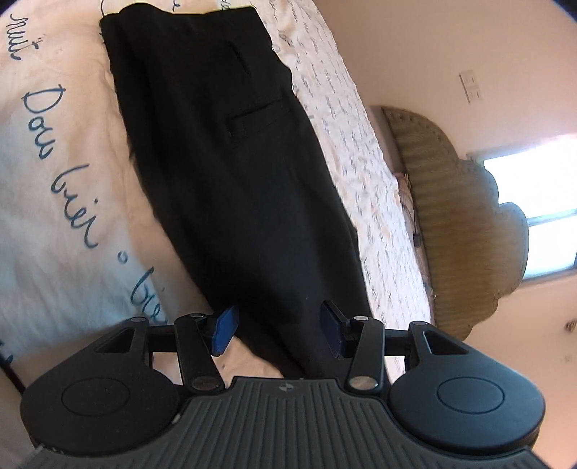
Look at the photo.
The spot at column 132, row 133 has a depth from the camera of 4.5 inches.
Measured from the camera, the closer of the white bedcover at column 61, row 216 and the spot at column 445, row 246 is the white bedcover at column 61, row 216.
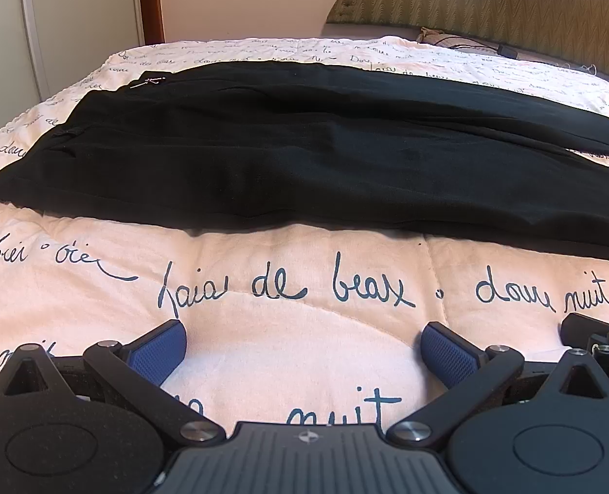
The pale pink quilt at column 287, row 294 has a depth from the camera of 6.0 inches.
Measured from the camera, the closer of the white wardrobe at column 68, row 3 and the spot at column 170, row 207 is the spot at column 170, row 207.
